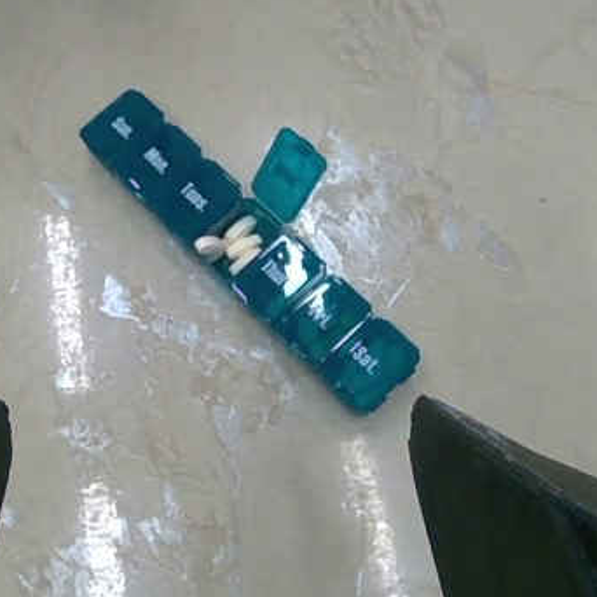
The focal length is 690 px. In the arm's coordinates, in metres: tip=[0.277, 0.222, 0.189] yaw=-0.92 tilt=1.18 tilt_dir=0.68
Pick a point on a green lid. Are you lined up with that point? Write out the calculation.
Green lid: pixel (292, 171)
Where the gripper would land if lowered straight down: (246, 482)
Gap right in the image ≈ 0.025 m
Gap up in the image ≈ 0.133 m
Image right, in the arm's axes = (cos(yaw), sin(yaw)) = (cos(-0.92), sin(-0.92)) = (0.606, -0.796)
Image up, in the arm's axes = (-sin(yaw), cos(yaw)) = (0.796, 0.606)
Move = gap right × image right + gap up × image up = 0.025 × (0.606, -0.796) + 0.133 × (0.796, 0.606) = (0.121, 0.061) m
Goal = tip + move = (0.277, 0.222) + (0.121, 0.061) = (0.398, 0.283) m
Length of the move = √(0.121² + 0.061²) = 0.136 m
Lined up (within 0.02 m)? 0.136 ≥ 0.02, so no
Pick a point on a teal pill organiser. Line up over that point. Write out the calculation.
Teal pill organiser: pixel (315, 311)
Where the gripper would land if lowered straight down: (246, 482)
Gap right in the image ≈ 0.034 m
Gap up in the image ≈ 0.074 m
Image right, in the arm's axes = (cos(yaw), sin(yaw)) = (cos(-0.92), sin(-0.92)) = (0.606, -0.796)
Image up, in the arm's axes = (-sin(yaw), cos(yaw)) = (0.796, 0.606)
Move = gap right × image right + gap up × image up = 0.034 × (0.606, -0.796) + 0.074 × (0.796, 0.606) = (0.080, 0.018) m
Goal = tip + move = (0.277, 0.222) + (0.080, 0.018) = (0.357, 0.240) m
Length of the move = √(0.080² + 0.018²) = 0.082 m
Lined up before moving (within 0.02 m)? 0.082 ≥ 0.02, so no
